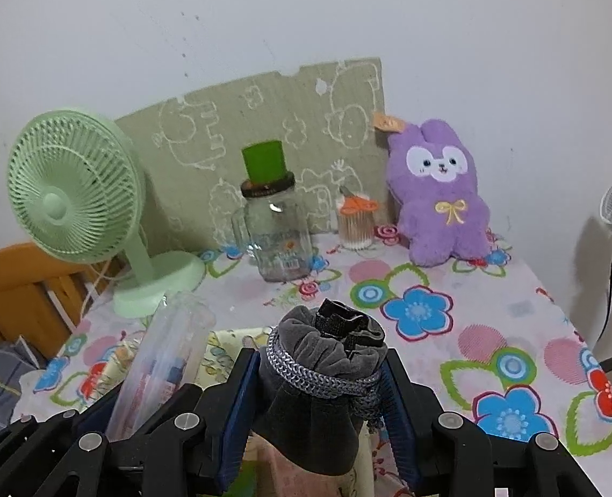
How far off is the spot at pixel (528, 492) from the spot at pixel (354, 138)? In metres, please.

0.514 metres

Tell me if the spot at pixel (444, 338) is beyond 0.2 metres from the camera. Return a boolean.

true

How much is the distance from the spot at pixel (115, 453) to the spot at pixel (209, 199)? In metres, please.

0.532 metres

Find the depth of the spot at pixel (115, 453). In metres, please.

0.062 metres

